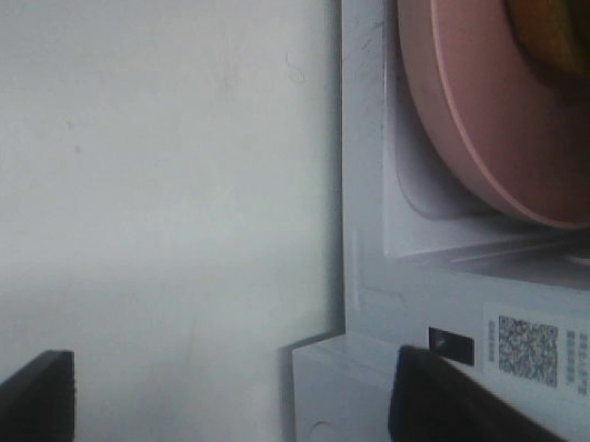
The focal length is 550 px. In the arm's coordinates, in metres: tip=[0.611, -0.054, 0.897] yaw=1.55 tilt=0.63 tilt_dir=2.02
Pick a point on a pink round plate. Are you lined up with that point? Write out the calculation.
Pink round plate: at (507, 124)
Going straight down, the gripper lands at: (65, 301)
Gap right in the image ≈ 0.202 m
Gap up in the image ≈ 0.076 m
Image right, in the arm's axes = (cos(yaw), sin(yaw)) = (cos(1.55), sin(1.55)) = (0.021, 1.000)
Image up, in the arm's axes = (-sin(yaw), cos(yaw)) = (-1.000, 0.021)
Move = gap right · image right + gap up · image up = 0.202 · (0.021, 1.000) + 0.076 · (-1.000, 0.021) = (-0.072, 0.204) m
Goal = tip + move = (0.611, -0.054) + (-0.072, 0.204) = (0.539, 0.150) m
Distance to move = √((-0.072)² + 0.204²) = 0.216 m
Lined up (within 0.02 m)? 0.216 ≥ 0.02, so no
